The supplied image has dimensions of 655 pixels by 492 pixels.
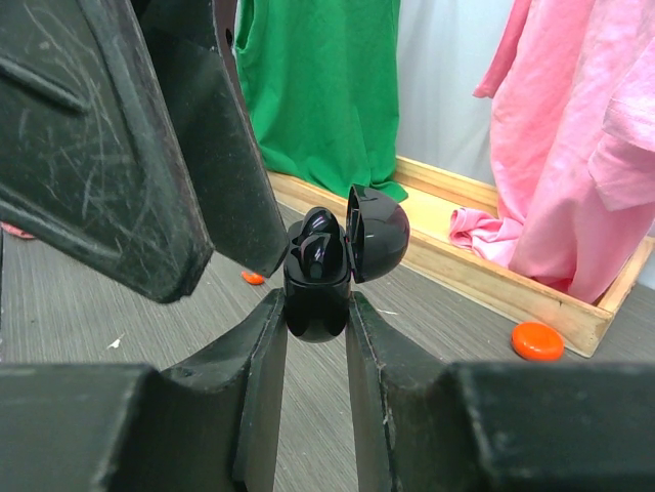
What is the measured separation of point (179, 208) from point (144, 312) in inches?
16.79

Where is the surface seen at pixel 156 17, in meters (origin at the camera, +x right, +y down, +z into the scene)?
(-0.051, -0.071, 0.122)

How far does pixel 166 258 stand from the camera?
0.068 meters

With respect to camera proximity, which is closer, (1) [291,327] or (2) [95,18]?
(2) [95,18]

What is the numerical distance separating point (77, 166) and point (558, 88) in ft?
1.899

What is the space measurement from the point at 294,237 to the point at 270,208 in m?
0.017

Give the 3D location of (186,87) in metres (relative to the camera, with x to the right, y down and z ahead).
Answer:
(-0.041, -0.049, 0.121)

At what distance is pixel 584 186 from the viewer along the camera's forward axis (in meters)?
0.352

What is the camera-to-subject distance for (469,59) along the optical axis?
67.8cm

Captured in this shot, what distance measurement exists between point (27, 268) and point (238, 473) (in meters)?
0.575

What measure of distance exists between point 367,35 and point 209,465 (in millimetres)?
696

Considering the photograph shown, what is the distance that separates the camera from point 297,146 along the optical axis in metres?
0.690

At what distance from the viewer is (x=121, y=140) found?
0.068m

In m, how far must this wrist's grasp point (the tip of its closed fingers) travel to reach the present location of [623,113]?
0.246

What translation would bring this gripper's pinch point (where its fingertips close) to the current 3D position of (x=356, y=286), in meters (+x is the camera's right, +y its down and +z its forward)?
(0.045, 0.027, 0.352)

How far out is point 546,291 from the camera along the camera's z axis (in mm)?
415

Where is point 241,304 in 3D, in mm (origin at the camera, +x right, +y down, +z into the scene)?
(-93, 63, 464)

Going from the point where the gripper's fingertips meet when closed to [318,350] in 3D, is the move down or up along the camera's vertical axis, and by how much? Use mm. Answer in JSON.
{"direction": "down", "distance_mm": 83}

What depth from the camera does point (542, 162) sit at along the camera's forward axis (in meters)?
0.545

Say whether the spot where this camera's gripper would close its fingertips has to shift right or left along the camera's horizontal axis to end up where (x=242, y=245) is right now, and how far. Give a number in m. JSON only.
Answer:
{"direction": "left", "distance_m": 0.022}

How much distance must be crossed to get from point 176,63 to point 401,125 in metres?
0.779

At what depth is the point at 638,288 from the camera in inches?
20.24

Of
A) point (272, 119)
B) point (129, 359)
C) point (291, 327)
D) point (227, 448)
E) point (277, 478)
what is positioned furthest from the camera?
point (272, 119)

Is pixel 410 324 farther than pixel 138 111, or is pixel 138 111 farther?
pixel 410 324

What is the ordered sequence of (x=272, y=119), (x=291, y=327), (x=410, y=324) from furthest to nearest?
(x=272, y=119)
(x=410, y=324)
(x=291, y=327)

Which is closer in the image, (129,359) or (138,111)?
(138,111)

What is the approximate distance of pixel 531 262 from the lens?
0.437m
